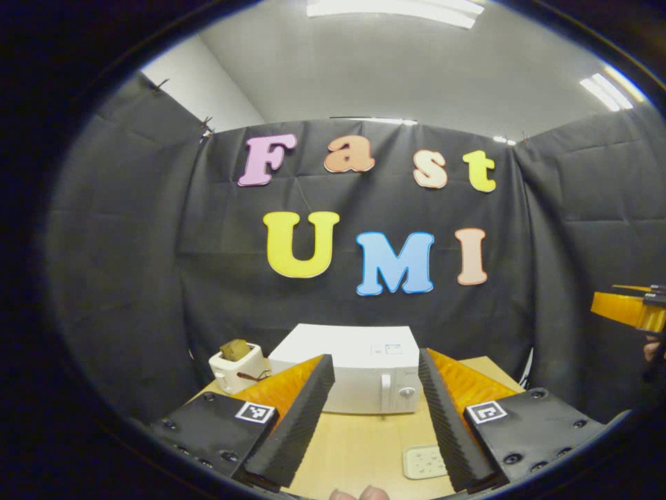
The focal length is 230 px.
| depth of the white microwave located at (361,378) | 49.6 centimeters |
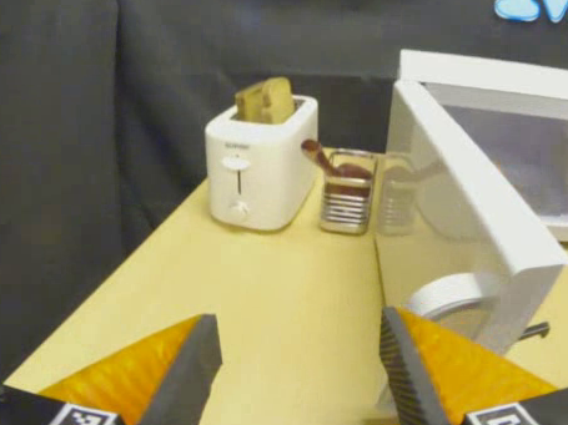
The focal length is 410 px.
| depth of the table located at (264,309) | 44.7 centimeters |
